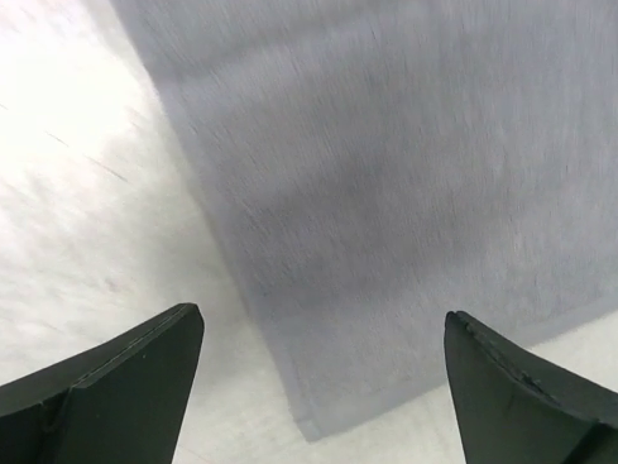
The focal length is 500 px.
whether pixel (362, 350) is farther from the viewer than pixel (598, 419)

yes

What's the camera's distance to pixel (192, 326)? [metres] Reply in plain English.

The camera is 0.144 m from pixel (192, 326).

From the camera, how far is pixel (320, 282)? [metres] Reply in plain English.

Roughly 0.201 m.

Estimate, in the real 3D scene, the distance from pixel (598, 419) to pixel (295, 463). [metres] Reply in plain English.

~0.179 m

